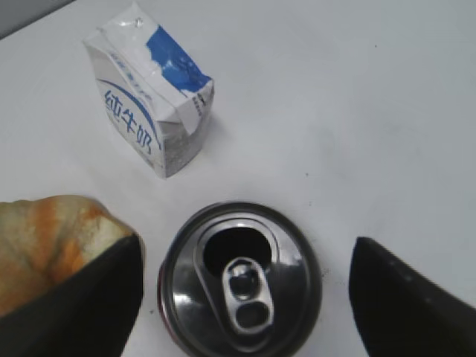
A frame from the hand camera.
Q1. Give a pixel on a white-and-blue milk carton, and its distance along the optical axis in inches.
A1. (149, 104), 7.3 inches

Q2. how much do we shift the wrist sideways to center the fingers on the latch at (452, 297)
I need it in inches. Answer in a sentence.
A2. I can't find the latch in this picture.

